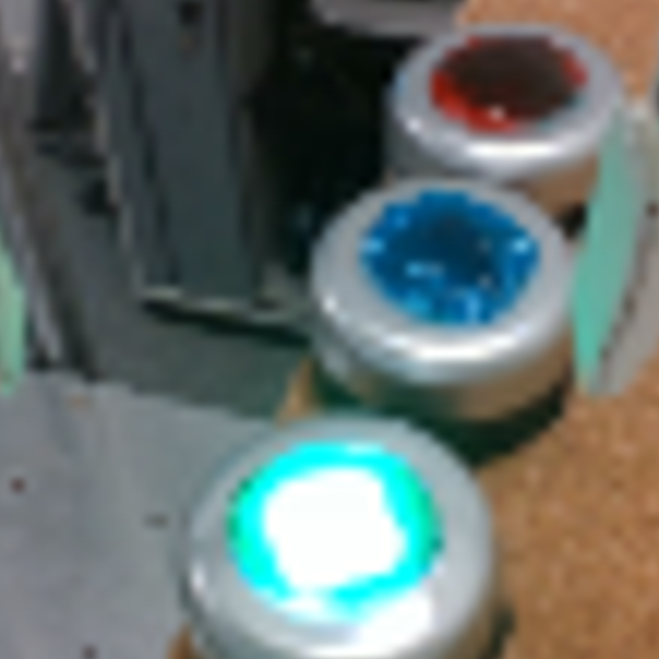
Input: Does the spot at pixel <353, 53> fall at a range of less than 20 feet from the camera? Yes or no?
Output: yes
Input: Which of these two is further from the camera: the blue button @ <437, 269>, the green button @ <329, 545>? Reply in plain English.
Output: The blue button sits farther back.
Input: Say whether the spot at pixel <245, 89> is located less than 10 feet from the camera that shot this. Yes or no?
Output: yes
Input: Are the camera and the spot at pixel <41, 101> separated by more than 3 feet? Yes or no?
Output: yes
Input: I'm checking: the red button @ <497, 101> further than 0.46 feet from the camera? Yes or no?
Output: yes
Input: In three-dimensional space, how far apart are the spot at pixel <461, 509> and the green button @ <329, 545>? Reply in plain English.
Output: I get 0.1 feet.
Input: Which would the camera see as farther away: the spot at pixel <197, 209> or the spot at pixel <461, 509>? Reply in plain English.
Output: I think the spot at pixel <197, 209>.
